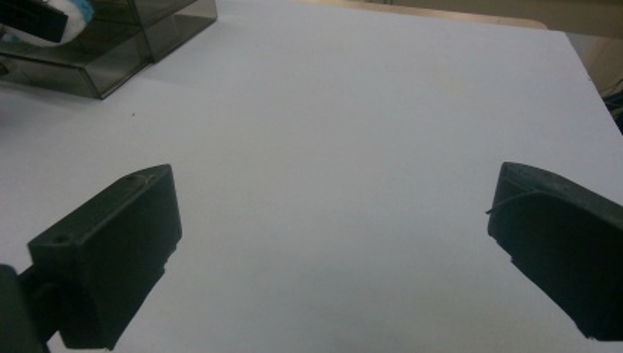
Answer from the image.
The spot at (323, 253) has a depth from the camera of 16.6 cm.
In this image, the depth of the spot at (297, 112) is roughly 25.8 cm.
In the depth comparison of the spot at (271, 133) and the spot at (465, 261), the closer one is the spot at (465, 261).
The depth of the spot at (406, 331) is 13.9 cm.
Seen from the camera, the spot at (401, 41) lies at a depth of 36.2 cm.
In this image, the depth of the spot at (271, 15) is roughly 42.1 cm.
